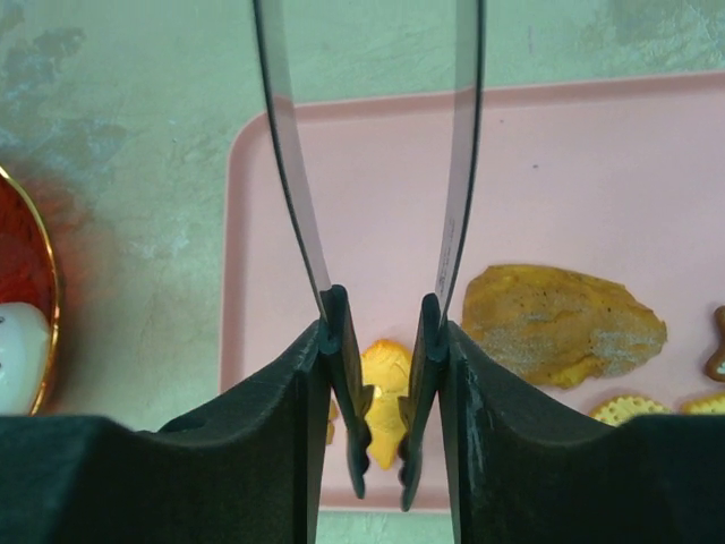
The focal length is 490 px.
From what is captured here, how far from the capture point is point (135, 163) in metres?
0.316

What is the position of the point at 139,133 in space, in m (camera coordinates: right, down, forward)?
(-0.141, -0.088, 0.320)

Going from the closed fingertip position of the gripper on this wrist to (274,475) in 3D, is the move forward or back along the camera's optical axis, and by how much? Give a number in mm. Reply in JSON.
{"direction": "back", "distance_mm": 75}

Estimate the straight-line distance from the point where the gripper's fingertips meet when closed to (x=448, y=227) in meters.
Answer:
0.133

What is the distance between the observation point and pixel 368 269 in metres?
0.273

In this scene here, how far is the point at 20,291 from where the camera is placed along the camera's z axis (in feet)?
1.020

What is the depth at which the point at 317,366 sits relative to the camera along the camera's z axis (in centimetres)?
11.6

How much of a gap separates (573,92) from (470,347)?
0.213 meters

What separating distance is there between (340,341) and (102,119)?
0.281m

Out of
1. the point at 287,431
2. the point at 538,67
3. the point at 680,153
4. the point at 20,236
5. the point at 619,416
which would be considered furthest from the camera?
the point at 20,236

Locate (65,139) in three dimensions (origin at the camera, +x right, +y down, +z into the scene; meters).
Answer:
(-0.193, -0.086, 0.329)

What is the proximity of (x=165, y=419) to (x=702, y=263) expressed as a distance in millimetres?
301

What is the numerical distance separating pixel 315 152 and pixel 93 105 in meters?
0.157

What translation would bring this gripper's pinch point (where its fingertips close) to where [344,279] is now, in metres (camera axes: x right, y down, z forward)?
(-0.016, -0.014, 0.126)

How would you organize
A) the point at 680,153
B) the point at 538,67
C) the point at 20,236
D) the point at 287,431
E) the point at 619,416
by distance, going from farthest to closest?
the point at 20,236 → the point at 538,67 → the point at 680,153 → the point at 619,416 → the point at 287,431

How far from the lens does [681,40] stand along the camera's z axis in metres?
0.266

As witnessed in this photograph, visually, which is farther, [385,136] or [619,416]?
[385,136]

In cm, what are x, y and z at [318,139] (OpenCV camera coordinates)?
(-2.5, -7.8, 29.4)

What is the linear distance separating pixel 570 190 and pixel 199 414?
0.776ft

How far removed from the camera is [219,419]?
0.076 m

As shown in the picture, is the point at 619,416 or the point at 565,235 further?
the point at 565,235

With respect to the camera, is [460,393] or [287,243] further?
[287,243]

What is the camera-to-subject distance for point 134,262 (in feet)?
0.997

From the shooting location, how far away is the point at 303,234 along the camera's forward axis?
285mm

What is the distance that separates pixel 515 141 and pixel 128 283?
24.1 cm

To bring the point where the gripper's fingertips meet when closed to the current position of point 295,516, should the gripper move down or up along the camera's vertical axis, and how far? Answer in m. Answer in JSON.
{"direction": "down", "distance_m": 0.027}

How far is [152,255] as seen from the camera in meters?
0.303
